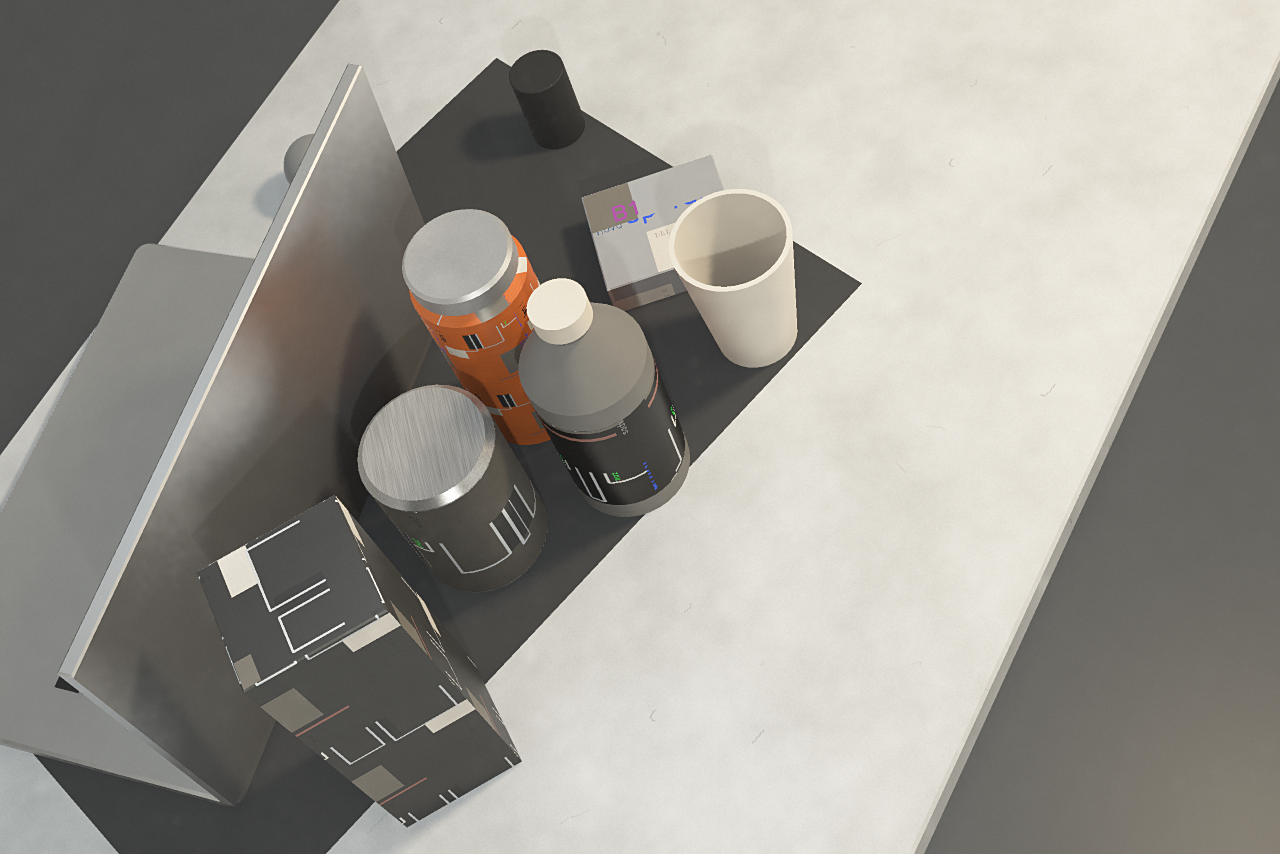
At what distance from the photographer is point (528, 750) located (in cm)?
85.4

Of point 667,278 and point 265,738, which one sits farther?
point 667,278

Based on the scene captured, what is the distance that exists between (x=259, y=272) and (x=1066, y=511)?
0.430 meters

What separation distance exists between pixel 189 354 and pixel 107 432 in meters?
0.069

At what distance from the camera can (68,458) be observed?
100.2cm

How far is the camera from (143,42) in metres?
2.136

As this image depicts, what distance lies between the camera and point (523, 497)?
0.871 metres

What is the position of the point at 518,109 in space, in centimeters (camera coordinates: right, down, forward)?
(-8.1, -21.1, 107.9)

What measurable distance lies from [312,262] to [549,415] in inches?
5.59

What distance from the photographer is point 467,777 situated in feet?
2.740

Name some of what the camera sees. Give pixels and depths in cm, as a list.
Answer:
- bottle (602,401): 80.9 cm
- cylinder (547,99): 101.3 cm

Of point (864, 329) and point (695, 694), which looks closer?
point (695, 694)

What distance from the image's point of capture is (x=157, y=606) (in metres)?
0.740

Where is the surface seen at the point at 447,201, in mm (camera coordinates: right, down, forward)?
(-125, -146, 1053)

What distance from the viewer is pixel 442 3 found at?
3.755 ft

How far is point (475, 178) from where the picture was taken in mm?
1057

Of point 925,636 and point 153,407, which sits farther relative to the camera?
point 153,407

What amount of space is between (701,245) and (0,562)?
0.461 metres
